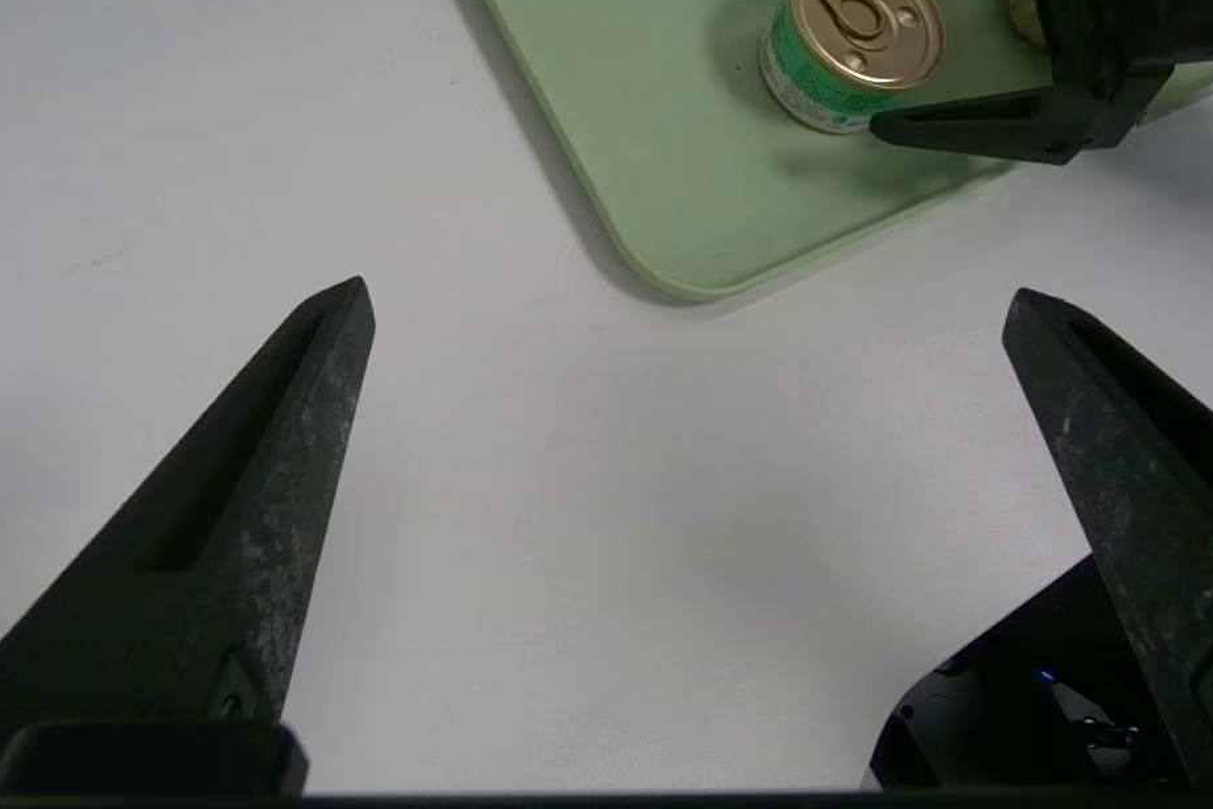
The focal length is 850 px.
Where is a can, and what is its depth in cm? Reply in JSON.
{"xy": [855, 34], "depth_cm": 31.7}
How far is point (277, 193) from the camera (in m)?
0.280
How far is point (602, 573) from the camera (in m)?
0.266
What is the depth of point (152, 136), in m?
0.275
